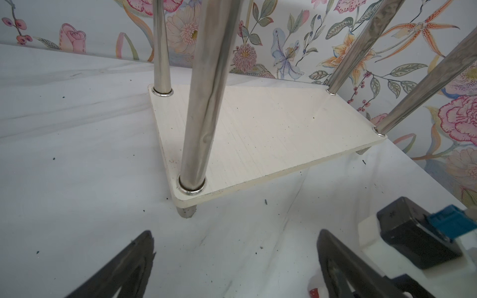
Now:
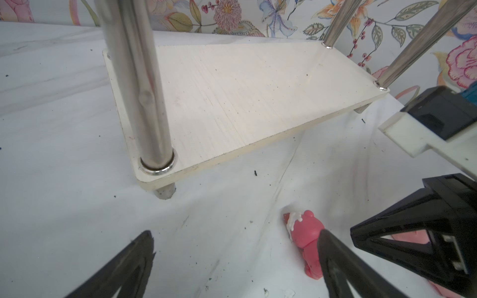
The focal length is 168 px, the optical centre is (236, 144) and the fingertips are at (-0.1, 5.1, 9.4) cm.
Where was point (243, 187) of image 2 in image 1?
[255, 214]
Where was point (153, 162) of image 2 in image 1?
[190, 183]
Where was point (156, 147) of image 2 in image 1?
[195, 172]
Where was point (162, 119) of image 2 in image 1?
[208, 152]
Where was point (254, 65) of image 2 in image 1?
[269, 106]
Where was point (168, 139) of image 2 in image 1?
[206, 167]
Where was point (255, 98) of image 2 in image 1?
[270, 135]
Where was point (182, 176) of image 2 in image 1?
[209, 198]
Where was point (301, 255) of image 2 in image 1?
[306, 286]
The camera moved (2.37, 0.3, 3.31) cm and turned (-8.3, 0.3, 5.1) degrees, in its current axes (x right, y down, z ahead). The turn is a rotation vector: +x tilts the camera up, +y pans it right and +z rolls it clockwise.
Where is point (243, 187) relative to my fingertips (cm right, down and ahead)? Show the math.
Same point in image 1: (255, 214)
Lens distortion: small
Corrected for the turn = (255, 214) rotated by (8.3, -0.3, -5.1) degrees = (258, 185)
Shift in x = 258 - 243 = 15 px
Pixels from centre = 258 - 236 = 22 px
Depth = (focal length * move right - pixels from centre * move ahead) / shift = (168 * 2.37 - 22 * 3.31) / 15 = (398.16 - 72.82) / 15 = 325.34 / 15 = 21.7 cm
Right of the camera: about 1.0 cm
Down from the camera: about 5.2 cm
From the fingertips = (right, down, depth) - fingertips = (1.0, 5.2, 21.7) - (-0.1, 5.1, 9.4) = (1.1, 0.1, 12.3) cm
Between the fingers? no
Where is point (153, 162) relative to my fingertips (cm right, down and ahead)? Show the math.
Same point in image 1: (190, 183)
Lens distortion: small
Corrected for the turn = (190, 183) rotated by (8.3, -0.3, -5.1) degrees = (193, 162)
Shift in x = 193 - 153 = 40 px
Pixels from centre = 193 - 236 = -43 px
Depth = (focal length * move right - pixels from centre * move ahead) / shift = (168 * 2.37 - (-43) * 3.31) / 40 = (398.16 - (-142.33)) / 40 = 540.49 / 40 = 13.5 cm
Right of the camera: about -6.6 cm
Down from the camera: about 1.3 cm
From the fingertips = (right, down, depth) - fingertips = (-6.6, 1.3, 13.5) - (-0.1, 5.1, 9.4) = (-6.5, -3.8, 4.1) cm
Between the fingers? no
